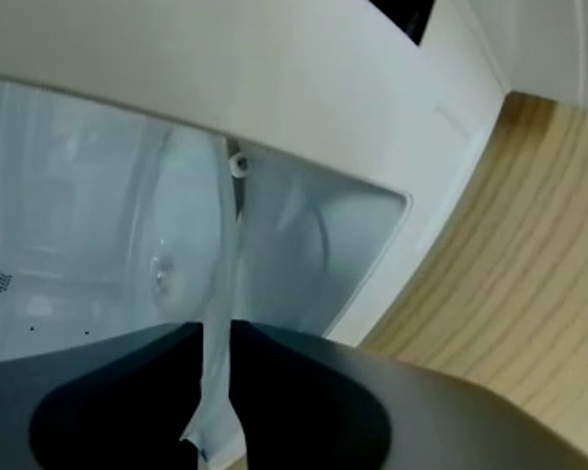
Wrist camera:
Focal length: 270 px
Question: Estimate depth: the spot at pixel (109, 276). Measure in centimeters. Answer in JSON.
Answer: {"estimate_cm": 29.9}

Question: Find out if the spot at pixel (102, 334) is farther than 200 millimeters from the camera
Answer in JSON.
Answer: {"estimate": true}

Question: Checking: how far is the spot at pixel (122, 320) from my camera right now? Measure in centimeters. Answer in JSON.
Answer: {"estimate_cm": 29.4}

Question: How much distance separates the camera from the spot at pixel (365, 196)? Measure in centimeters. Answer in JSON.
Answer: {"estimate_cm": 9.2}

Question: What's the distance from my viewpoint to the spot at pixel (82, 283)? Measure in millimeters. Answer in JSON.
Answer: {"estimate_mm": 287}

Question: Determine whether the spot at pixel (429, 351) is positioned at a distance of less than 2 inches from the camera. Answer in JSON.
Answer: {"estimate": false}

